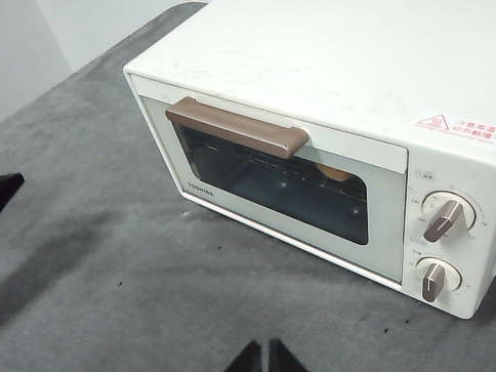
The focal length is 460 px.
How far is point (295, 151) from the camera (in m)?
0.353
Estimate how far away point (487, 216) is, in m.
0.307
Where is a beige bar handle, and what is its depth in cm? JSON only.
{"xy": [271, 138], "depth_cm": 35.5}
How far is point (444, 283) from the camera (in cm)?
38.0
